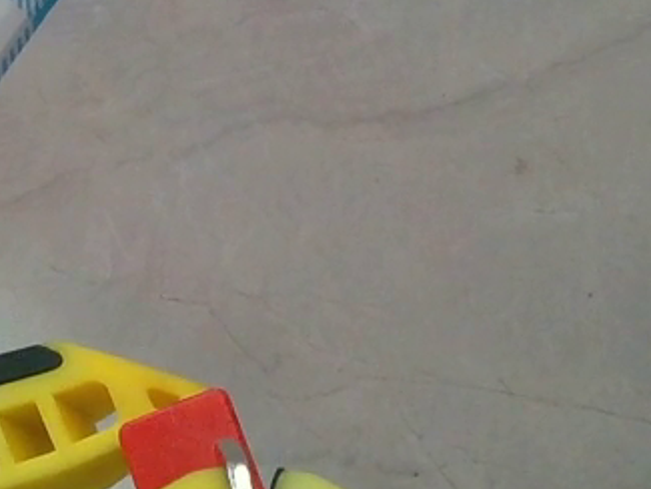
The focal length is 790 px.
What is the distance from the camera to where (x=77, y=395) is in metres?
0.15

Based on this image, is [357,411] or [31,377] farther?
[357,411]

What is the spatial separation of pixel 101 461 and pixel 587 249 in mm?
232

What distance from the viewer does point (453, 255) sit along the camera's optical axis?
0.35 meters

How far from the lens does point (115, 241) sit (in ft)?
1.54

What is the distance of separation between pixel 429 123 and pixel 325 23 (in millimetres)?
120

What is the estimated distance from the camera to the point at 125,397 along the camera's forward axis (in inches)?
6.04

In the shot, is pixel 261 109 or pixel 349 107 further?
pixel 261 109

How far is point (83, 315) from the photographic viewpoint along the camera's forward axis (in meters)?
0.45

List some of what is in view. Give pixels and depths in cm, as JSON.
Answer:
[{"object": "padlock", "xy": [175, 439], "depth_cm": 13.3}]

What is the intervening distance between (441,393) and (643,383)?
0.243ft

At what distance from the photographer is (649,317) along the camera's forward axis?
29.9cm

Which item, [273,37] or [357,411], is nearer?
[357,411]

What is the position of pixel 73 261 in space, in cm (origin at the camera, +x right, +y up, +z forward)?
(-15.8, -1.1, 48.0)

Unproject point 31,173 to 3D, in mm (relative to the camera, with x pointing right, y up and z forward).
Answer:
(-216, 52, 556)

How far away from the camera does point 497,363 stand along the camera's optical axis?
0.32 meters

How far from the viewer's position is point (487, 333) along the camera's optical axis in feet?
1.07

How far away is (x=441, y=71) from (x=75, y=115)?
28.9cm
